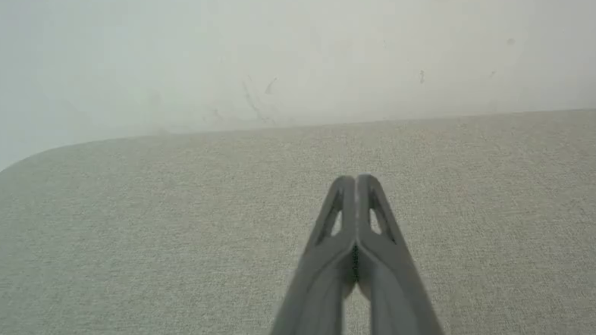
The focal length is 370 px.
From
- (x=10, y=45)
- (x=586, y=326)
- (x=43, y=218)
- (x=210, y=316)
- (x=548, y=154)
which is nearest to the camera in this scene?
(x=586, y=326)

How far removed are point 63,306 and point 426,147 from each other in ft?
0.997

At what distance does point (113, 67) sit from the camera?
22.43 inches

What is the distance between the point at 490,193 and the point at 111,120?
22.42 inches

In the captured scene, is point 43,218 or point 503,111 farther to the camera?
point 503,111

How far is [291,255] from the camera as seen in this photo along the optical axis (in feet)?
0.893

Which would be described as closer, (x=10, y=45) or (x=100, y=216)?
(x=100, y=216)

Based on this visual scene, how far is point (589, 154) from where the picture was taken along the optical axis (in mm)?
294

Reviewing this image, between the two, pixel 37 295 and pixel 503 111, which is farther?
pixel 503 111

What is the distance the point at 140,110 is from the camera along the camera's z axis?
61.3cm

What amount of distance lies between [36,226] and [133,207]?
8.5 centimetres

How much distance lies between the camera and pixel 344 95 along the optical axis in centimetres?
55.8

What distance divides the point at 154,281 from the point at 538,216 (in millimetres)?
276

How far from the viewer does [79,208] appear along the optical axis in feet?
1.230

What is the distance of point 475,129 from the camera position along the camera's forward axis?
1.169ft

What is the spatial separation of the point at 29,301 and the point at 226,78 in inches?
14.00

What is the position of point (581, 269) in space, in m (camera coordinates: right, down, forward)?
(0.177, 0.066, 0.212)

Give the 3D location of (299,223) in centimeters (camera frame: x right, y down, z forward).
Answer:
(0.2, 4.2, 29.5)

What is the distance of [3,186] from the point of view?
1.467 feet

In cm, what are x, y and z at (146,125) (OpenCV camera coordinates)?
(-23.3, -6.7, 63.1)

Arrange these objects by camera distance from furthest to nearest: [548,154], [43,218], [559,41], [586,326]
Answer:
[559,41], [43,218], [548,154], [586,326]

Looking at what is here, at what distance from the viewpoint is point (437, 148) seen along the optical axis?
13.42 inches

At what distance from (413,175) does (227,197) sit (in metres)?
0.162
